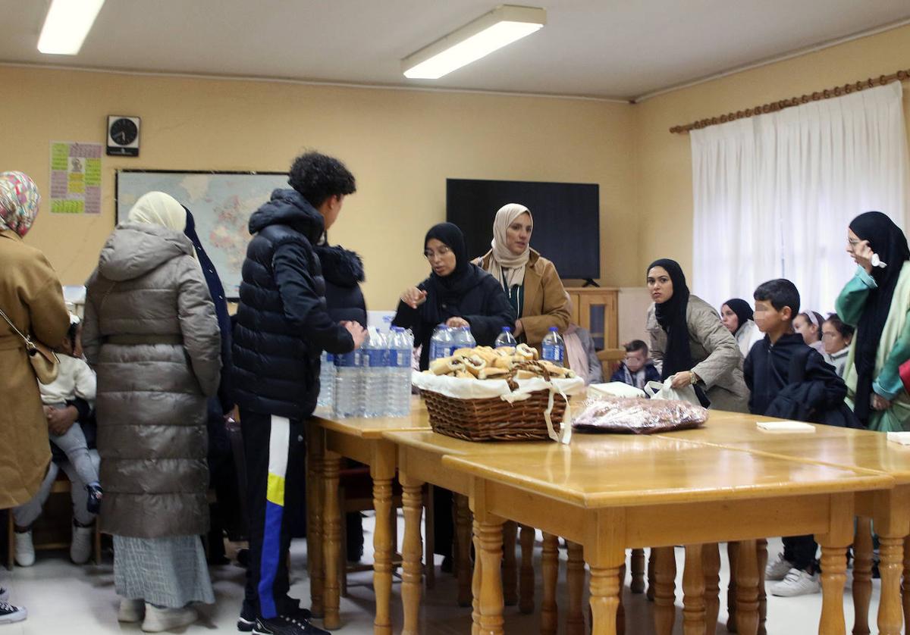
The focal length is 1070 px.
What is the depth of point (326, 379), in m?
3.81
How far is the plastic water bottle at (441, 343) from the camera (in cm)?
421.5
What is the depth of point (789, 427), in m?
3.20
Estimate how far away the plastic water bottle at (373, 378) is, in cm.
366.2
